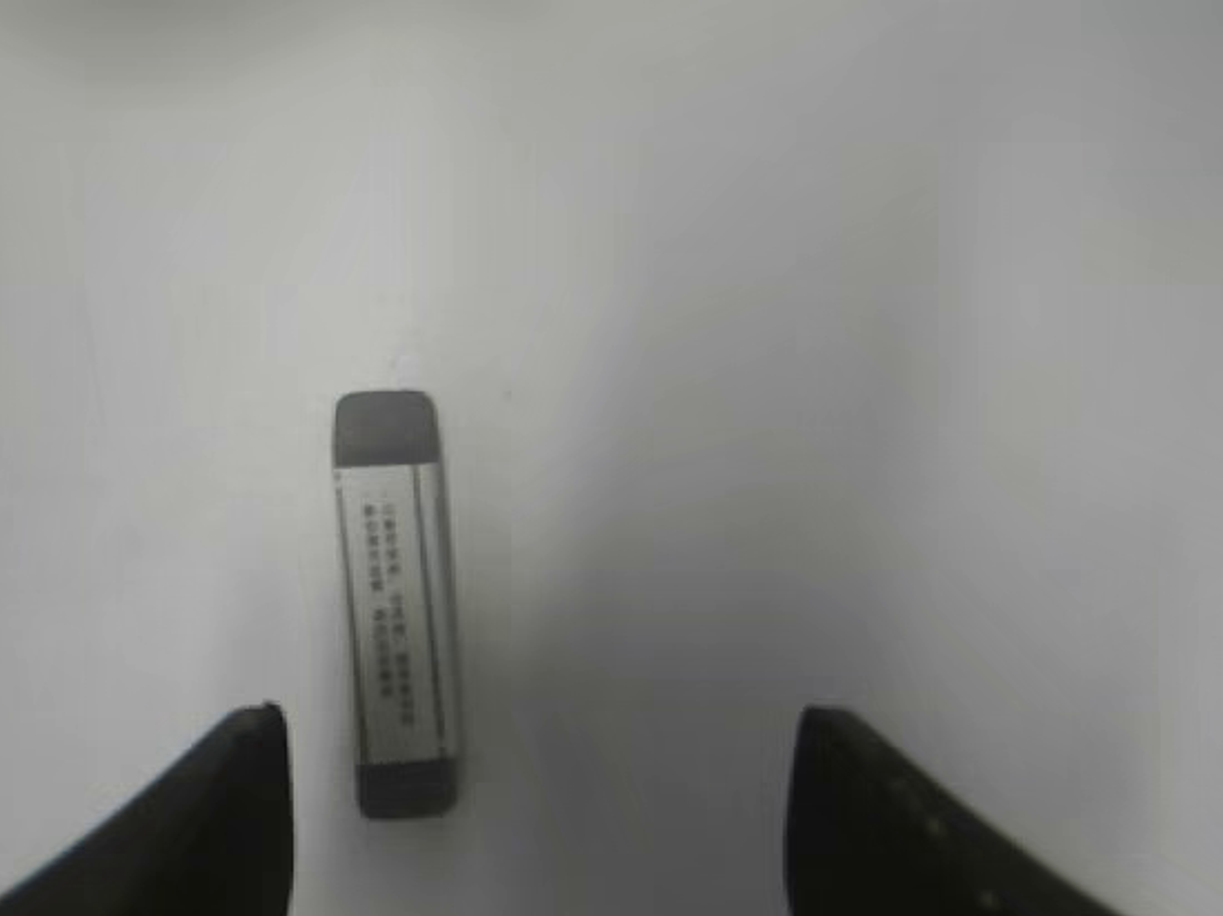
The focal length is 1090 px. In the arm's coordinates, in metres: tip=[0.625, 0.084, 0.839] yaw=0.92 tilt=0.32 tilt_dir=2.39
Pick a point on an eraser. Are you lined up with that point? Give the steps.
Eraser: pixel (396, 605)
Where the gripper would land: (518, 698)
Error right in the picture ≈ -0.019 m
Error up in the picture ≈ 0.017 m
Picture right, in the arm's axes = (cos(yaw), sin(yaw)) = (cos(0.92), sin(0.92)) = (0.606, 0.796)
Picture up, in the arm's axes = (-sin(yaw), cos(yaw)) = (-0.796, 0.606)
Move = error right × picture right + error up × picture up = -0.019 × (0.606, 0.796) + 0.017 × (-0.796, 0.606) = (-0.025, -0.005) m
Target = tip + move = (0.625, 0.084) + (-0.025, -0.005) = (0.600, 0.079) m
Distance to move = √((-0.025)² + (-0.005)²) = 0.025 m
Lined up (within 0.02 m)? 0.025 ≥ 0.02, so no
